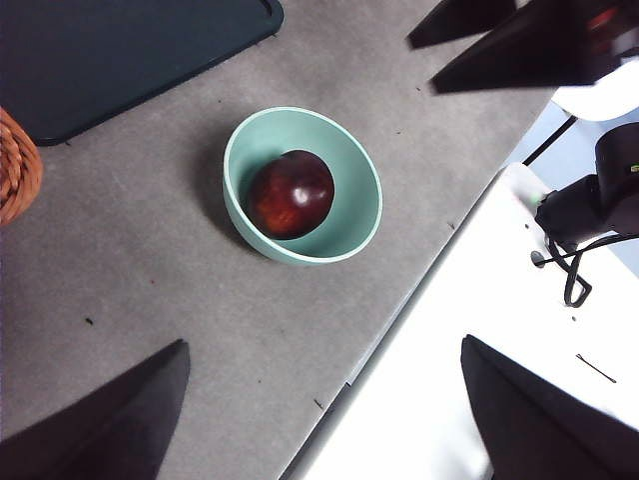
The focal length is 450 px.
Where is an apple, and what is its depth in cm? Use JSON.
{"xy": [292, 192], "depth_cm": 30.9}
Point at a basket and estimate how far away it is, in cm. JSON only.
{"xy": [21, 164], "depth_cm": 23.1}
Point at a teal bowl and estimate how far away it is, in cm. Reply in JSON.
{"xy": [274, 132], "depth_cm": 35.0}
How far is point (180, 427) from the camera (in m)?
0.277
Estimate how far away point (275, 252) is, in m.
0.299
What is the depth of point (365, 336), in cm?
35.7
